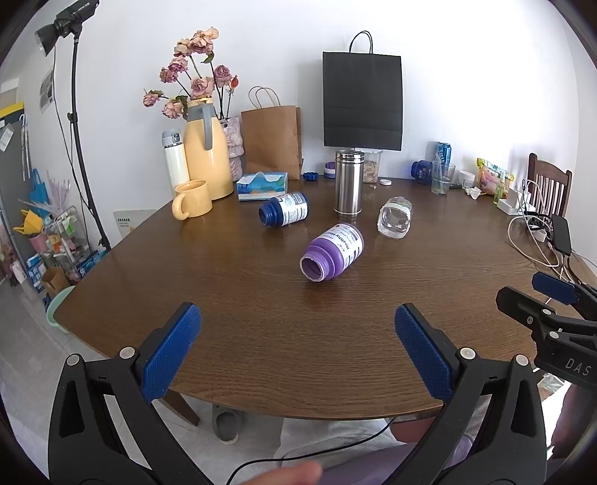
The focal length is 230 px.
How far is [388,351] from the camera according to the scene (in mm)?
226

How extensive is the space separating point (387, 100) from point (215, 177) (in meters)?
0.57

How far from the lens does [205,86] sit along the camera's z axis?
53.8 centimetres

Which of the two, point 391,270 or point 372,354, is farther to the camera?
point 391,270

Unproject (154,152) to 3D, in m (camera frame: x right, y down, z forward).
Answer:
(-0.665, -0.400, 0.866)

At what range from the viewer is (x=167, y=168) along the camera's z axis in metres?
0.55

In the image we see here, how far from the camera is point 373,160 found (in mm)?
700

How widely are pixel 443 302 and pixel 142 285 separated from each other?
0.49 metres

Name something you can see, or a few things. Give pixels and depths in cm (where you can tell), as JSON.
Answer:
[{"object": "yellow mug", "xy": [192, 198], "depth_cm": 52.8}, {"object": "steel tumbler", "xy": [349, 185], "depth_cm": 46.9}, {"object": "dark blue bottle", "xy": [285, 209], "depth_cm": 45.3}, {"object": "clear glass cup", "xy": [396, 223]}, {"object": "purple bottle", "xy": [334, 250], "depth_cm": 31.1}]

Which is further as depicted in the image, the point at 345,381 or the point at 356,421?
the point at 356,421

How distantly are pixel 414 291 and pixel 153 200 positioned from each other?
1.18 meters

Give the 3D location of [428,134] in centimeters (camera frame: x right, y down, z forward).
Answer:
(49.2, -39.0, 69.8)

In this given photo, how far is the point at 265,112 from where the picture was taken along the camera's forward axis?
0.70 metres

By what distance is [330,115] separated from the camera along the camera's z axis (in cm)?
63.0

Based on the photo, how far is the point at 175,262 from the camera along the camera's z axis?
0.39m

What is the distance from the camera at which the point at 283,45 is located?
59.7cm

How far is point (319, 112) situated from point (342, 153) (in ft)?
1.25

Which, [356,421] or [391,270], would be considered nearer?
[356,421]
